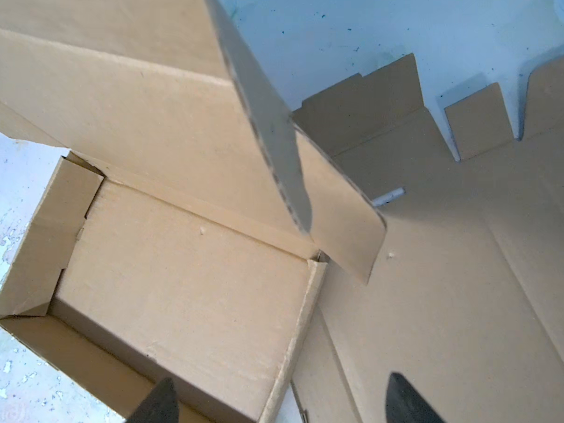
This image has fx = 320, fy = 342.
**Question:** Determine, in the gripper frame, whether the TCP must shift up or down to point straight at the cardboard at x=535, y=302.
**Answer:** down

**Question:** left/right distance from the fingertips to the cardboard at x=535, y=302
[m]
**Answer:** right by 0.205 metres

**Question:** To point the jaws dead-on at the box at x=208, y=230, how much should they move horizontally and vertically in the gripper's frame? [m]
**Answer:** left by 0.066 metres, then down by 0.075 metres

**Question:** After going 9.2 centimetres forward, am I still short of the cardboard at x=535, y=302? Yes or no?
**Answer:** yes

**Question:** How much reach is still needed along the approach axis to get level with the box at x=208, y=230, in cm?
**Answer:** 22.0 centimetres

